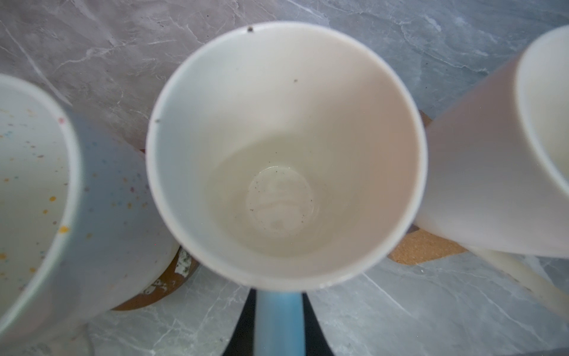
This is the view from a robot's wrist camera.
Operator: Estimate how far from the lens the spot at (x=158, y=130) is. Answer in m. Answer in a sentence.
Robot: I'd estimate 0.060 metres.
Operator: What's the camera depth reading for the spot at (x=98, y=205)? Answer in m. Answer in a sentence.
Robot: I'd estimate 0.066 metres.
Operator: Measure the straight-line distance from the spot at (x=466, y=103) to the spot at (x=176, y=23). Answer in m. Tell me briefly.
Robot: Just about 0.264 metres.
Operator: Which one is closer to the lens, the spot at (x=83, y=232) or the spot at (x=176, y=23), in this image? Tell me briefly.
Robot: Should be the spot at (x=83, y=232).
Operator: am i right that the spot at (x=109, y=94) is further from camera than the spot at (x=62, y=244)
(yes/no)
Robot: Yes
